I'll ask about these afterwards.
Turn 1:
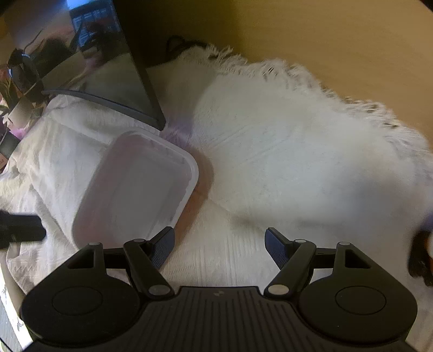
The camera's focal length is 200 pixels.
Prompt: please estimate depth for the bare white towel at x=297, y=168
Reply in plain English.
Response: From the viewpoint of this photo, the bare white towel at x=297, y=168 is 21.9 centimetres away.

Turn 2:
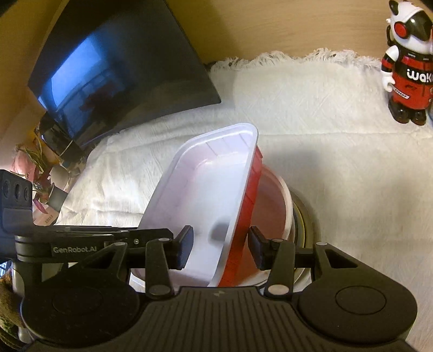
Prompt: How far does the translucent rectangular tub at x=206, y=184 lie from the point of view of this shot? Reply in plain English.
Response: The depth of the translucent rectangular tub at x=206, y=184 is 20.1 centimetres.

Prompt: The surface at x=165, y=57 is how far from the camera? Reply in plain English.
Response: The distance between the lens and the surface at x=165, y=57 is 33.4 centimetres.

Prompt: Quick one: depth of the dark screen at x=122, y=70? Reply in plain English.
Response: Relative to the camera, the dark screen at x=122, y=70 sits at a depth of 38.3 centimetres.

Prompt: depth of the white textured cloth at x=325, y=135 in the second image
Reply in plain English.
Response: From where the picture was taken, the white textured cloth at x=325, y=135 in the second image is about 33.8 centimetres away.

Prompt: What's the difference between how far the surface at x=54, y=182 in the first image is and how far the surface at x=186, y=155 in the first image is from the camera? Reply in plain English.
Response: The depth offset of the surface at x=54, y=182 in the first image relative to the surface at x=186, y=155 in the first image is 6.8 centimetres.

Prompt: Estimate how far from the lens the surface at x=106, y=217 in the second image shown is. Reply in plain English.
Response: The surface at x=106, y=217 in the second image shown sits 51.2 centimetres from the camera.

